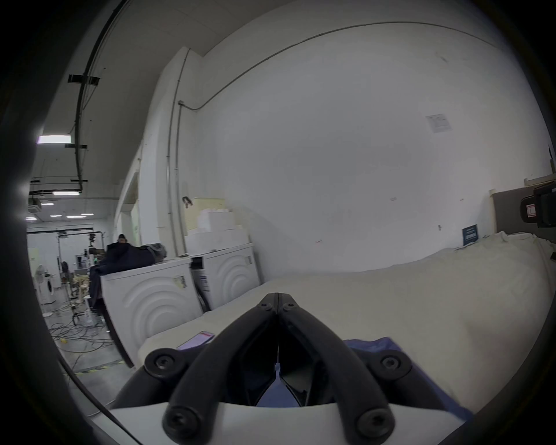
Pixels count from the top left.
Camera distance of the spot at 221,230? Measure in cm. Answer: Approx. 126.6 centimetres
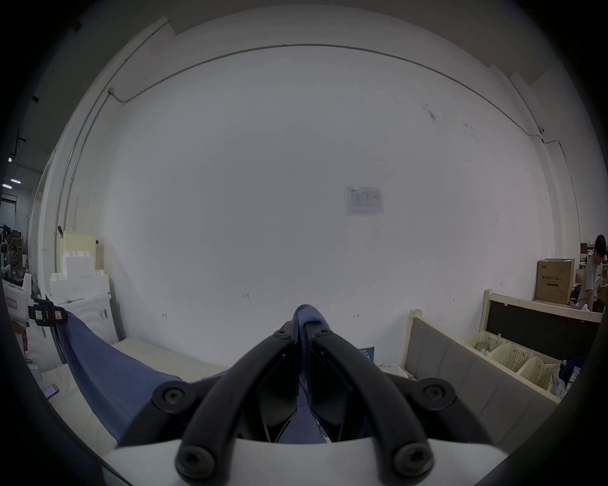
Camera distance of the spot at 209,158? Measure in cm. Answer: Approx. 97.1 centimetres
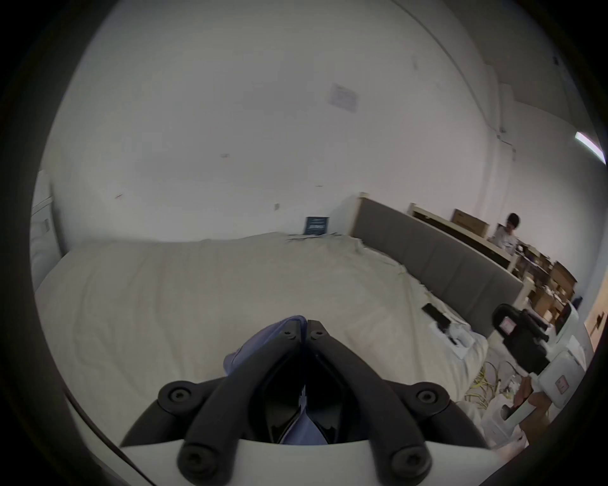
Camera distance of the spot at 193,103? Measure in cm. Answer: Approx. 60.9 centimetres
